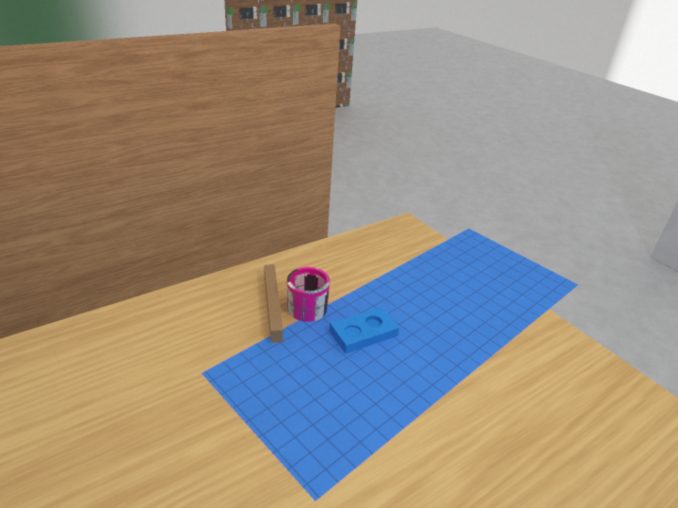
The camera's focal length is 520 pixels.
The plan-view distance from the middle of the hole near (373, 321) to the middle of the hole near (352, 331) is 3.6 cm.
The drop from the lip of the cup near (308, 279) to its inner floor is 4.9 cm.
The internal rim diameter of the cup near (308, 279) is 5.1 cm.
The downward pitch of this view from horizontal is 35 deg.
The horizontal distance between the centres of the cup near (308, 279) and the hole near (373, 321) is 9.9 cm.
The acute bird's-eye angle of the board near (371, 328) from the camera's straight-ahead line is 60 deg.
